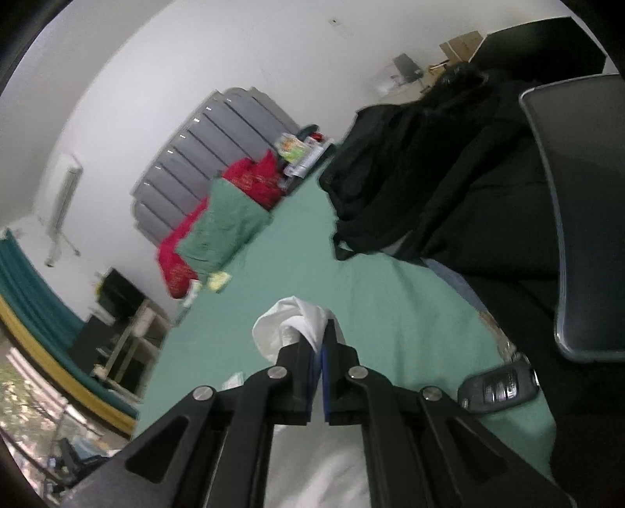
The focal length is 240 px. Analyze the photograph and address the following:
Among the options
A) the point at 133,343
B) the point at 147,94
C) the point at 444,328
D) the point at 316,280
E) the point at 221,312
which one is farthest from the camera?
the point at 133,343

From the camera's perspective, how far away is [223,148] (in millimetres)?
1590

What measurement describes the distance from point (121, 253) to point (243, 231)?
1713 millimetres

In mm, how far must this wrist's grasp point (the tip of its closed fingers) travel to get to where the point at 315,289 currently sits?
308

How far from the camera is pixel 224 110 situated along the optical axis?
1.52m

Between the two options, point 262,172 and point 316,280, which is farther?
point 262,172

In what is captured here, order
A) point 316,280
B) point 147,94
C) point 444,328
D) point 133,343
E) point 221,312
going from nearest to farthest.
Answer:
point 444,328
point 316,280
point 221,312
point 147,94
point 133,343

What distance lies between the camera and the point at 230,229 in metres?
1.16

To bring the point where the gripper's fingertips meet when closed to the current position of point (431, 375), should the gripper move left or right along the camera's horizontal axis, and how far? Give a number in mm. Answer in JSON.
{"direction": "right", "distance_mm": 115}

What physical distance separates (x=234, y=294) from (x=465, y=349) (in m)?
0.66

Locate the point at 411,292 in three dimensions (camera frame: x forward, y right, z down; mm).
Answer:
(281, 125, 41)

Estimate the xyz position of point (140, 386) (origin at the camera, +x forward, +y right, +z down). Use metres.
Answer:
(1.487, -1.526, 1.120)

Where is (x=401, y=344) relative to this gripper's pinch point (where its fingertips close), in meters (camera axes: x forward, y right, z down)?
(0.113, 0.099, 0.056)

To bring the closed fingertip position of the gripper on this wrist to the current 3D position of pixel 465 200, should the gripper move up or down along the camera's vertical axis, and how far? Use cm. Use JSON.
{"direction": "up", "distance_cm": 9.7}

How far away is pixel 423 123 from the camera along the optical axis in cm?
20.7

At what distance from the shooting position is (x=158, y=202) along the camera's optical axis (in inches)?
63.42

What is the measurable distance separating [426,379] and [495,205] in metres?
0.18

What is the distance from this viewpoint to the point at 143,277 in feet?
6.48

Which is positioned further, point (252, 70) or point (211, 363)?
point (252, 70)

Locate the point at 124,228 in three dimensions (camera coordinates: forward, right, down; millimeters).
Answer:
(1749, -1790, -304)

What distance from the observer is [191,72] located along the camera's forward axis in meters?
1.31

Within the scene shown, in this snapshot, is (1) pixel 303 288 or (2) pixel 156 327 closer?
(1) pixel 303 288

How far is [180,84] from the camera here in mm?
1327

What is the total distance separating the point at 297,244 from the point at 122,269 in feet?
7.45

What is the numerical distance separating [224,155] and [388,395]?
189.5cm

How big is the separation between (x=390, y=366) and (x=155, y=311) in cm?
248.3

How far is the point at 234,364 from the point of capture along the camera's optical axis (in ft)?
1.47
